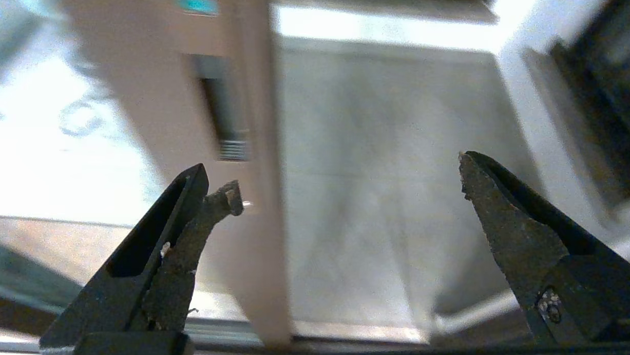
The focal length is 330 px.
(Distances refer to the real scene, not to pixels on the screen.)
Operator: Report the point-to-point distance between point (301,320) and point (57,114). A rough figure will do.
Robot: approx. 5 ft
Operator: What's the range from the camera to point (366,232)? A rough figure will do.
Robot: approx. 4 ft
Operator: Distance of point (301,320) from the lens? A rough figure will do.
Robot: approx. 4 ft
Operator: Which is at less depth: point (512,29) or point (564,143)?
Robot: point (564,143)
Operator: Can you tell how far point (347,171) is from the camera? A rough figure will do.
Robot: approx. 4 ft
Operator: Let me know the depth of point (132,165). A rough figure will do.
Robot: approx. 4 ft
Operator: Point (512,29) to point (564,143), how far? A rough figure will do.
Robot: approx. 2 ft
